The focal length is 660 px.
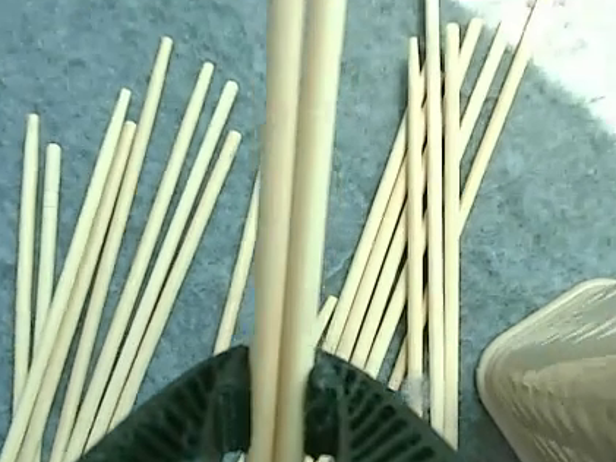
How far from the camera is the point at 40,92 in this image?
0.936ft

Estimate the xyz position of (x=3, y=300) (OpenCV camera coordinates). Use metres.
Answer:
(-0.123, 0.028, 0.270)

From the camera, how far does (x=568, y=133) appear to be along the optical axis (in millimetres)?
270

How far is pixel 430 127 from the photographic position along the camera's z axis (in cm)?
26.6

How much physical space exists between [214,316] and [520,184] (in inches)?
5.30

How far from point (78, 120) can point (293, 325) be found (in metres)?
0.195

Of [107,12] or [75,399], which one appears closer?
[75,399]

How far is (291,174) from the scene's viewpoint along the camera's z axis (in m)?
0.122

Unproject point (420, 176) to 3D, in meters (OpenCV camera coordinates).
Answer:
(0.045, -0.022, 0.263)

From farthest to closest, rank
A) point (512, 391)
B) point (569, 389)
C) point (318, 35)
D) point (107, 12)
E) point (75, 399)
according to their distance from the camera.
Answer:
point (107, 12)
point (75, 399)
point (512, 391)
point (569, 389)
point (318, 35)

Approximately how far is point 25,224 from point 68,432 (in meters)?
0.085

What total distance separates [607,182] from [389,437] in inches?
8.01

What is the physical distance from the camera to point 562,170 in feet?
0.877

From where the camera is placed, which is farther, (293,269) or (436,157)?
(436,157)

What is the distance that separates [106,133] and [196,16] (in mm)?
64

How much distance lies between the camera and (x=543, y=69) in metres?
0.276

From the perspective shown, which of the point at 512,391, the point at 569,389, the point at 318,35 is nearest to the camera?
the point at 318,35

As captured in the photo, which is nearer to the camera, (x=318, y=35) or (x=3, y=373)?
(x=318, y=35)

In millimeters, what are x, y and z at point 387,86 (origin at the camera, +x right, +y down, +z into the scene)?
(33, -61, 278)

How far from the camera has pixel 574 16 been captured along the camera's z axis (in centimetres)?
27.9

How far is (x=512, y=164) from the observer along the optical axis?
0.882 feet

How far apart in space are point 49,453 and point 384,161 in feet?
0.576

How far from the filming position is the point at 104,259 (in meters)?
0.267
